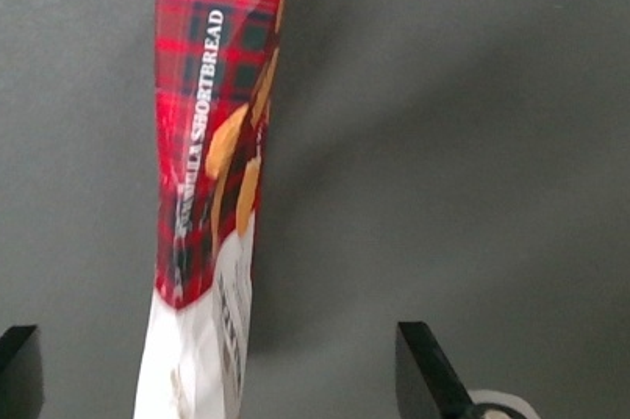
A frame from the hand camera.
The narrow tartan carton near (216, 144): still ahead of the fingertips after they advance 2 centimeters in the direction they face?
Answer: Yes.
Should the gripper go up or down in the onboard camera view so it's aimed squarely at the narrow tartan carton near (216, 144)? Reply in plain English.
Answer: I'd say up.
